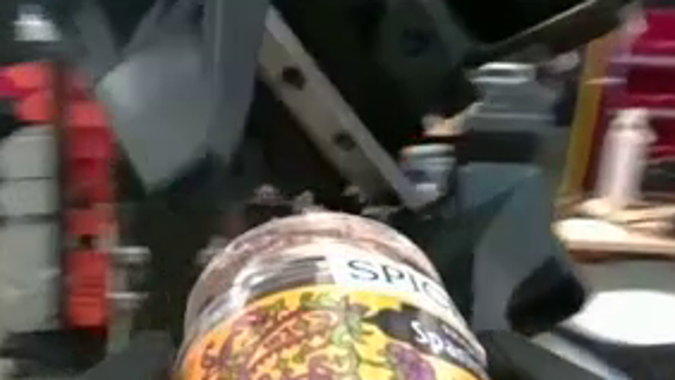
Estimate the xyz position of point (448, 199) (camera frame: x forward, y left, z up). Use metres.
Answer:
(0.198, -0.027, -0.003)

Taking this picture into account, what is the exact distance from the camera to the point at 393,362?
0.268ft

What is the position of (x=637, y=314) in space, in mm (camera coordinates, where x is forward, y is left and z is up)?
(2225, -822, -348)

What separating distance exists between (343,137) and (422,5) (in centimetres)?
3.8

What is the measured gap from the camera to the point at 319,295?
92mm

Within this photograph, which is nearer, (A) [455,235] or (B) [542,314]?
(A) [455,235]

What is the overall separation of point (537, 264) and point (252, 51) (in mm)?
107

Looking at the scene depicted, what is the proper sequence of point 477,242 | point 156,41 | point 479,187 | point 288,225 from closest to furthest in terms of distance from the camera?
point 288,225, point 156,41, point 477,242, point 479,187

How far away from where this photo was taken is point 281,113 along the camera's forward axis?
7.63 inches

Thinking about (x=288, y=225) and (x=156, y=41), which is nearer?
(x=288, y=225)

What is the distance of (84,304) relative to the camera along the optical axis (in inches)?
100.30

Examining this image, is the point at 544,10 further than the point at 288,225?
Yes

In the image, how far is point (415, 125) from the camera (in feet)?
0.657

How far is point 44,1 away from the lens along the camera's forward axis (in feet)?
0.511

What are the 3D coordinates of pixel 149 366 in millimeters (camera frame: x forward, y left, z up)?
(88, 22, -21)

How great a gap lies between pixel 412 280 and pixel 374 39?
105 millimetres

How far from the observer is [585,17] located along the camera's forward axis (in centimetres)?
20.0

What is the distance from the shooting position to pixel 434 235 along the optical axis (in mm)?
185

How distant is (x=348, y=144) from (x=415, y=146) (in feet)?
0.129

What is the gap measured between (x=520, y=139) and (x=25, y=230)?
1700mm

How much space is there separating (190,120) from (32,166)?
268.4 cm

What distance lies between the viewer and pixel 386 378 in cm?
7.9

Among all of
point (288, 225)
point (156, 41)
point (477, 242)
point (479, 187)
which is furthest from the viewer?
point (479, 187)
